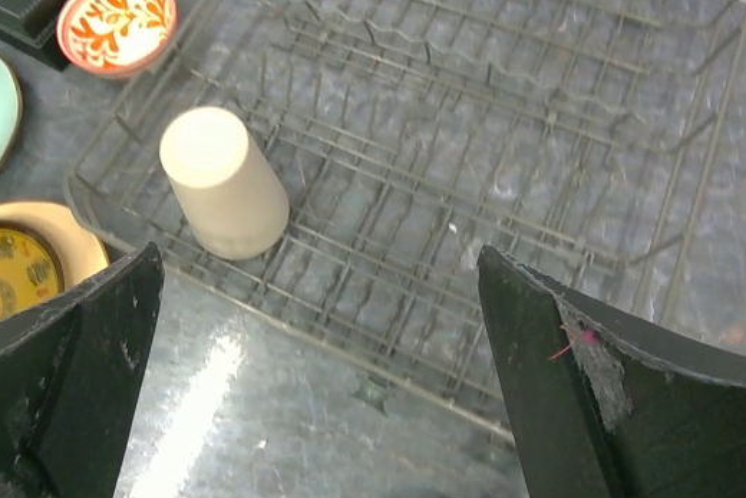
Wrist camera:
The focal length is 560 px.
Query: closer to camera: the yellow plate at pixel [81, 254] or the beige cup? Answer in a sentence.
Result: Between the beige cup and the yellow plate at pixel [81, 254], the nearer to the camera turns out to be the beige cup.
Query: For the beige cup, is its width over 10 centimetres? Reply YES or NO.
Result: NO
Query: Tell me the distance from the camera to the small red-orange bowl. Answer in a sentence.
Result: Along the camera's viewing axis, the small red-orange bowl is 57.2 centimetres out.
